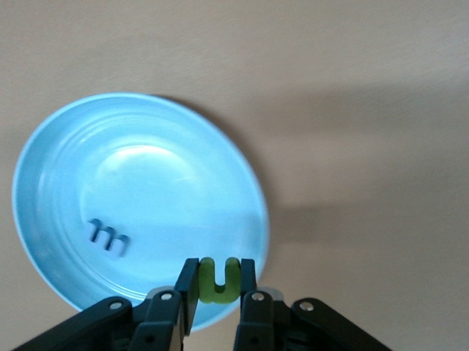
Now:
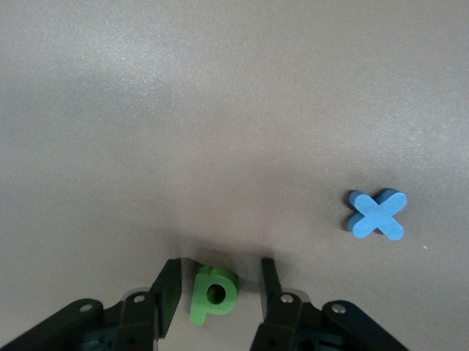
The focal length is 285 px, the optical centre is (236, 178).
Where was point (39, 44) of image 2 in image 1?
[362, 134]
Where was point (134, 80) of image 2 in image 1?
[439, 132]
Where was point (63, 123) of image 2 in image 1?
[388, 180]
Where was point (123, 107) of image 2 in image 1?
[433, 153]
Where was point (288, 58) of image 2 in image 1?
out of view
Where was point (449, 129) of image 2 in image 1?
out of view
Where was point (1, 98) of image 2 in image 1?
[338, 178]
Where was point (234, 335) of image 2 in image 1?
out of view
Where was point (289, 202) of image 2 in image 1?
out of view
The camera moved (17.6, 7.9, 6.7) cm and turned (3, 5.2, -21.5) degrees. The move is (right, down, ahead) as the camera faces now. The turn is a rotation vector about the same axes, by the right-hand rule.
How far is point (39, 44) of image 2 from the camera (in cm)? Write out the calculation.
Match in image 1: (362, 134)
Lens distortion: small
Corrected for the turn = (362, 134) rotated by (-3, -5.2, 21.5) degrees = (337, 193)
Parallax in x = 337 - 39 = 298 px
Pixels from centre = 337 - 236 = 101 px
Depth = (focal length * move right - pixels from centre * move ahead) / parallax = (285 * 17.6 - 101 * 6.7) / 298 = (5016 - 676.7) / 298 = 4339.3 / 298 = 14.6 cm
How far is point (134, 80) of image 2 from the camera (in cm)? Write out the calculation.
Match in image 1: (439, 132)
Lens distortion: small
Corrected for the turn = (439, 132) rotated by (-3, -5.2, 21.5) degrees = (403, 217)
Parallax in x = 403 - 134 = 269 px
Pixels from centre = 403 - 236 = 167 px
Depth = (focal length * move right - pixels from centre * move ahead) / parallax = (285 * 17.6 - 167 * 6.7) / 269 = (5016 - 1118.9) / 269 = 3897.1 / 269 = 14.5 cm
